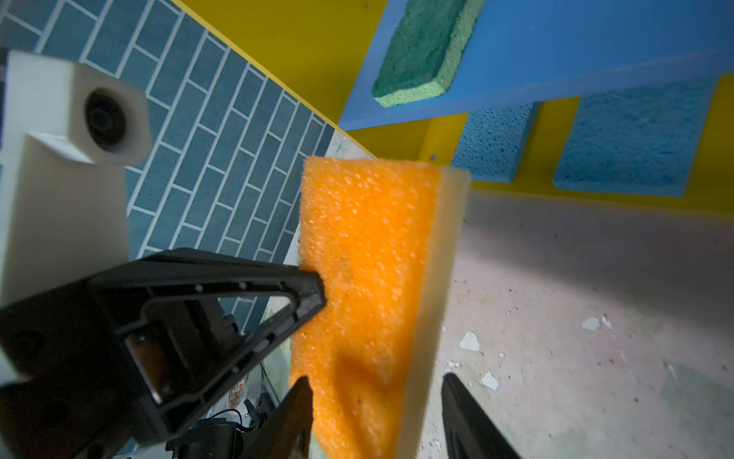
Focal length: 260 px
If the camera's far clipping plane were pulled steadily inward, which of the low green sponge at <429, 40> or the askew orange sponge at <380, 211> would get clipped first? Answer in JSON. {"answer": "the low green sponge"}
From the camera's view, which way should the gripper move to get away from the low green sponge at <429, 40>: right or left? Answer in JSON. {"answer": "left"}
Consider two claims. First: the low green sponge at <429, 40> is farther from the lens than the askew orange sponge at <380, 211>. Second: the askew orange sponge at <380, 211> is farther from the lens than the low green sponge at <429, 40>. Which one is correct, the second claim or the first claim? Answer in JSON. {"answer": "the first claim"}
